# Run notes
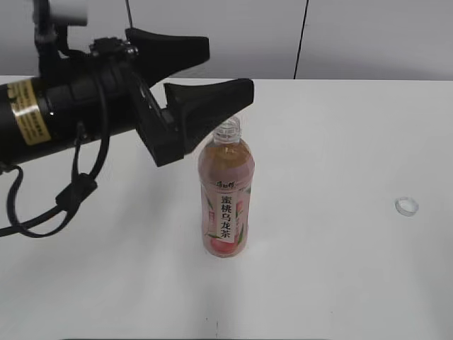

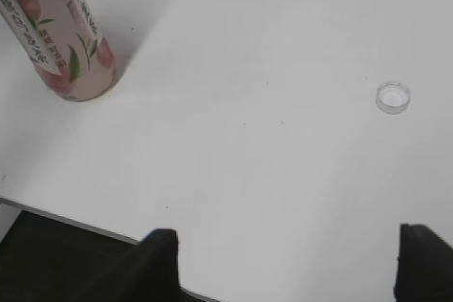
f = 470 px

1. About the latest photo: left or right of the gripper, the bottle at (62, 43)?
left
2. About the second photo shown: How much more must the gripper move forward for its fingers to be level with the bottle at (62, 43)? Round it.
0.28 meters
